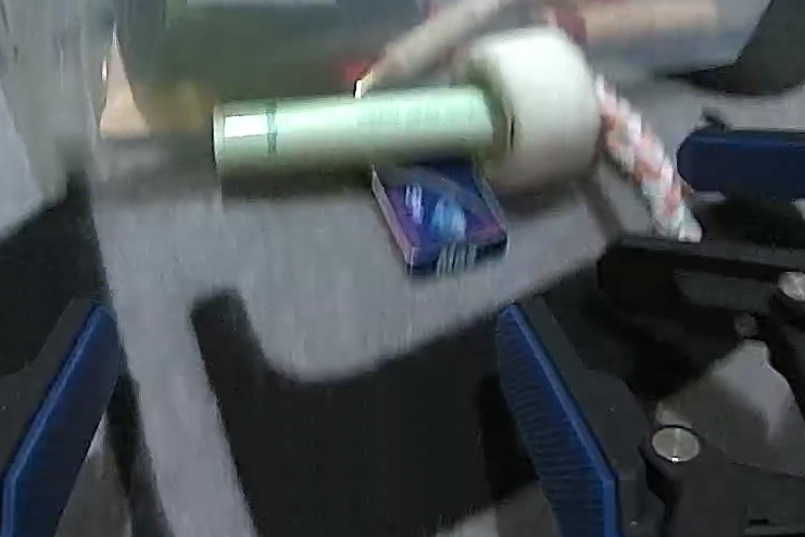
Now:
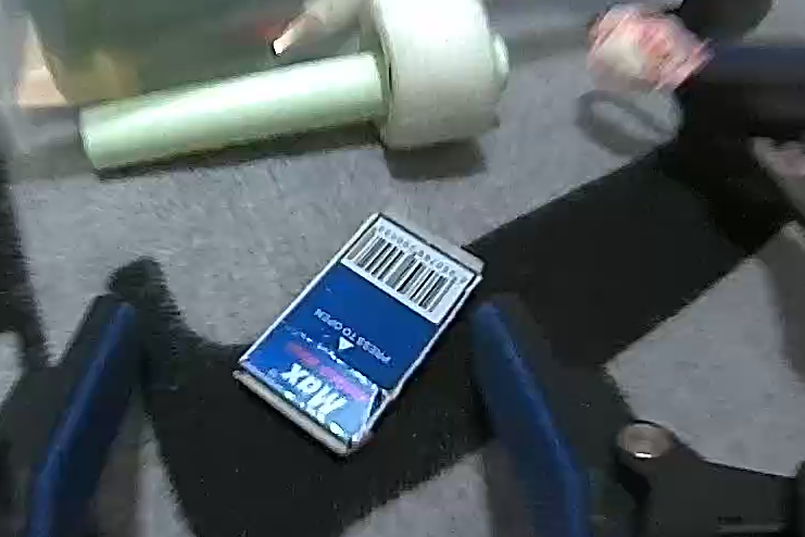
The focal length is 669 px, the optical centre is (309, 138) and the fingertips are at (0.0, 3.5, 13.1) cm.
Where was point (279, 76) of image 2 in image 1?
[363, 118]
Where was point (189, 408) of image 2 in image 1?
[266, 435]
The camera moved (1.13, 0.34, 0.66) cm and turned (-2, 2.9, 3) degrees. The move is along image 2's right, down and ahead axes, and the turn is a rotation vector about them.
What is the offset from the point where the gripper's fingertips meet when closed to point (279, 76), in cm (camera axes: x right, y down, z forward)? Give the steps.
Same point in image 1: (363, 118)
Lens distortion: small
Corrected for the turn = (363, 118) rotated by (2, -2.9, -3) degrees = (327, 93)
Shift in x = 327 − 279 = 48 px
Pixels from centre = 327 − 309 = 18 px
Depth = (focal length × move right − pixels from centre × move ahead) / shift = (669 × 1.13 − 18 × 0.66) / 48 = (755.97 − 11.88) / 48 = 744.09 / 48 = 15.5 cm
Right of the camera = (x − centre x) × depth / focal length = (279 − 309) × 15.5 / 669 = -0.7 cm
Down from the camera = (y − centre y) × depth / focal length = (76 − 138) × 15.5 / 669 = -1.4 cm
From the fingertips = (right, down, depth) − fingertips = (-0.7, -1.4, 15.5) − (0.0, 3.5, 13.1) = (-0.7, -4.9, 2.4) cm
Between the fingers? no
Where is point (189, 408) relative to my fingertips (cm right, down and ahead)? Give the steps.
Same point in image 1: (266, 435)
Lens distortion: too large to triangulate
Depth by eye ≈ 12.2 cm
Right of the camera ≈ -2.4 cm
Down from the camera ≈ 5.3 cm
From the fingertips = (right, down, depth) − fingertips = (-2.4, 5.3, 12.2) − (0.0, 3.5, 13.1) = (-2.4, 1.8, -0.9) cm
Between the fingers? maybe
